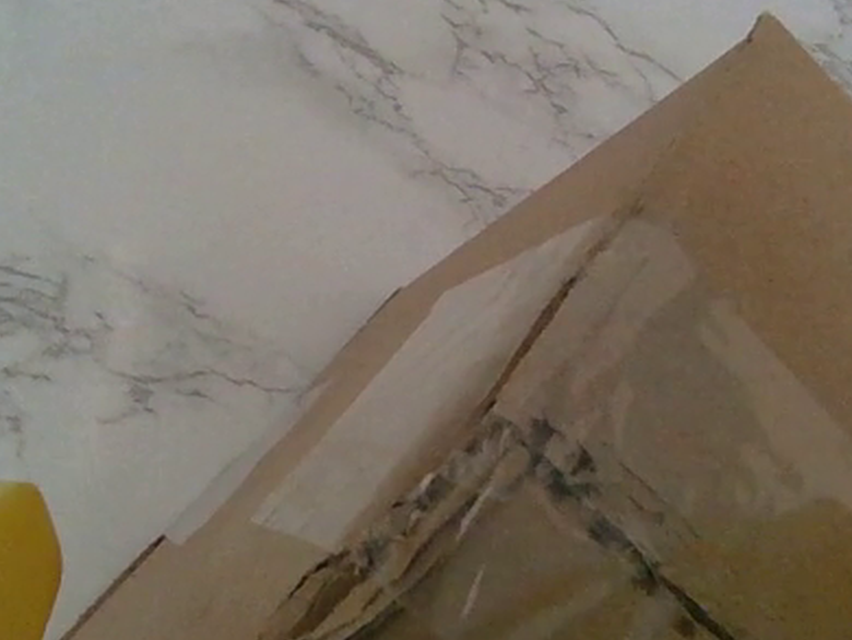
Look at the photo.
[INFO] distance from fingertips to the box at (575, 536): 0.8 in
